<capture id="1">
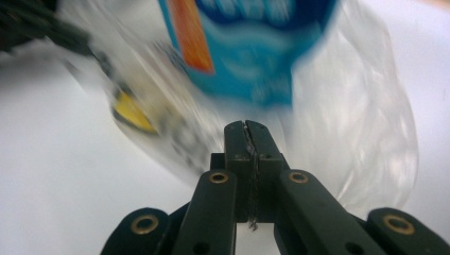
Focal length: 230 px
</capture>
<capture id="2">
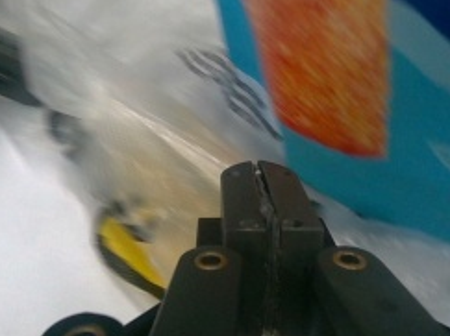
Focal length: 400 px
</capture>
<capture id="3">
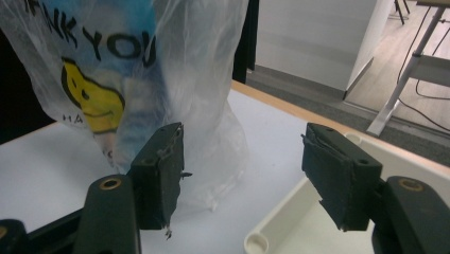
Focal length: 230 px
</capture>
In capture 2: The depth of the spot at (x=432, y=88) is 0.084 m.
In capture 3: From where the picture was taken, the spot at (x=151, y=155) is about 0.074 m away.
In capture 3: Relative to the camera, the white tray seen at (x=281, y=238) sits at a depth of 0.245 m.
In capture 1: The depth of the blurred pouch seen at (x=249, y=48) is 0.149 m.
